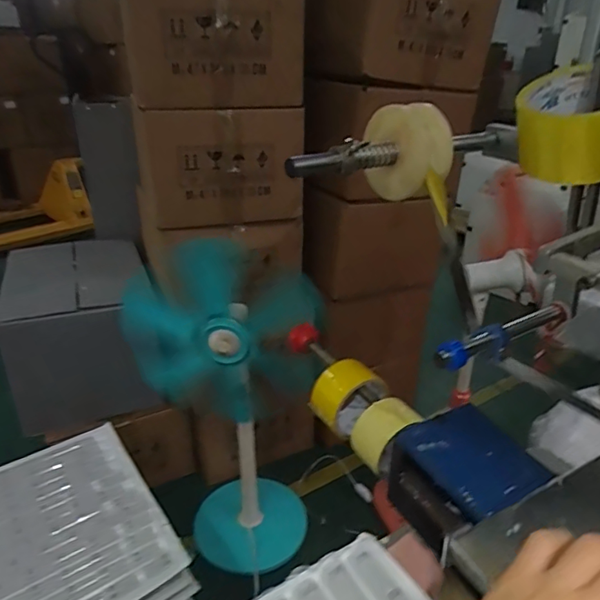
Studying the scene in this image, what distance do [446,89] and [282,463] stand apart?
116.6 centimetres

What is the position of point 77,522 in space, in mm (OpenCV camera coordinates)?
(-321, 321, 731)

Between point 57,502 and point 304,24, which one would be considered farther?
point 304,24

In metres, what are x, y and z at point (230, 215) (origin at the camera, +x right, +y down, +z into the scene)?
(-0.158, -0.191, 1.154)

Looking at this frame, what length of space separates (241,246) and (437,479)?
2.730ft

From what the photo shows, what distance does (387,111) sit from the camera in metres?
0.43

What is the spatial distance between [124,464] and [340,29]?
3.332 feet

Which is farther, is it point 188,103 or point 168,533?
point 188,103

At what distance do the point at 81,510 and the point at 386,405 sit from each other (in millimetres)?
494

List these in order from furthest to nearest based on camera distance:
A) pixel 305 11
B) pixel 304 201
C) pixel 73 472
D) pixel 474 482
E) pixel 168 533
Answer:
pixel 304 201, pixel 305 11, pixel 73 472, pixel 168 533, pixel 474 482

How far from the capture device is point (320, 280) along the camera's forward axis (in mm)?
1312

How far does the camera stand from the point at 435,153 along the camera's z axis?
420 mm

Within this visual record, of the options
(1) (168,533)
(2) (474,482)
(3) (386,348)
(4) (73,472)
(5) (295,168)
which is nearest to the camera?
(5) (295,168)

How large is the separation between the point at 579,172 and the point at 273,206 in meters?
0.83

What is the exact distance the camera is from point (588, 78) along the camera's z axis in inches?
15.92

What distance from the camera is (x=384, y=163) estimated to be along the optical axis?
17.05 inches

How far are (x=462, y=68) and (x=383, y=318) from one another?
659 millimetres

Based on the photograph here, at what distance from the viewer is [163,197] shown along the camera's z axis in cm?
135.9

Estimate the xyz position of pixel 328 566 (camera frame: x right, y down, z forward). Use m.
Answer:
(0.023, 0.218, 0.415)

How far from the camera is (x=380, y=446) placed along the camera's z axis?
56.3cm

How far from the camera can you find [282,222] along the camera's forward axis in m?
1.21

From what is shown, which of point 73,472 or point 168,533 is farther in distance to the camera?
point 73,472

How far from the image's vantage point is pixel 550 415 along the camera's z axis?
1192 mm
